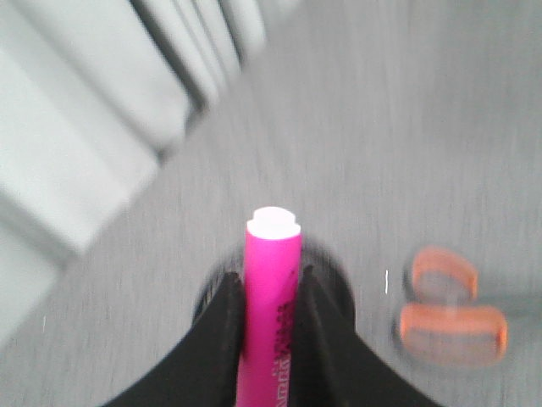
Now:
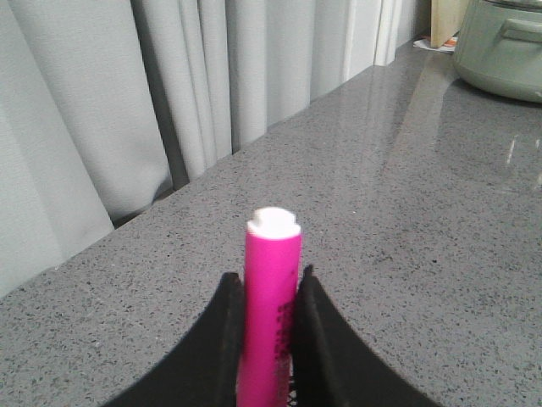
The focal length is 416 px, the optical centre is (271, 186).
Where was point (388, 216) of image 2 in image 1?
[384, 95]
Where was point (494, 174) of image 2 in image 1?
[490, 24]
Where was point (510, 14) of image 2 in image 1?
out of view
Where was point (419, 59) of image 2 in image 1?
out of view
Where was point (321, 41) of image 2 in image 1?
out of view
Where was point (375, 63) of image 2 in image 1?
out of view
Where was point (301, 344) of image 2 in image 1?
on the gripper
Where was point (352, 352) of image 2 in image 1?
on the gripper
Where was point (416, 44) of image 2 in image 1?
out of view
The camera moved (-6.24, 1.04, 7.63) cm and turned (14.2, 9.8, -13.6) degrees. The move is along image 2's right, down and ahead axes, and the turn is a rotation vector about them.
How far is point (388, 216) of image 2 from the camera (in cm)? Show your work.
In image 1: (384, 95)
Lens distortion: small
Without the rotation = (384, 95) rotated by (-14.2, -9.8, 13.6) degrees = (315, 219)
Parallax in x = 315 − 388 = -73 px
Pixels from centre = 315 − 271 = 44 px
Depth = (focal length × move right − pixels from centre × move ahead) ÷ parallax = (416 × (-6.24) − 44 × 7.63) ÷ (-73) = (-2595.84 − 335.72) ÷ (-73) = -2931.56 ÷ (-73) = 40.2 cm
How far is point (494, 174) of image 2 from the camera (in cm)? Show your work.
In image 1: (490, 24)
Lens distortion: small
Without the rotation = (490, 24) rotated by (-14.2, -9.8, 13.6) degrees = (415, 182)
Parallax in x = 415 − 494 = -79 px
Pixels from centre = 415 − 271 = 144 px
Depth = (focal length × move right − pixels from centre × move ahead) ÷ parallax = (416 × (-6.24) − 144 × 7.63) ÷ (-79) = (-2595.84 − 1098.72) ÷ (-79) = -3694.56 ÷ (-79) = 46.8 cm
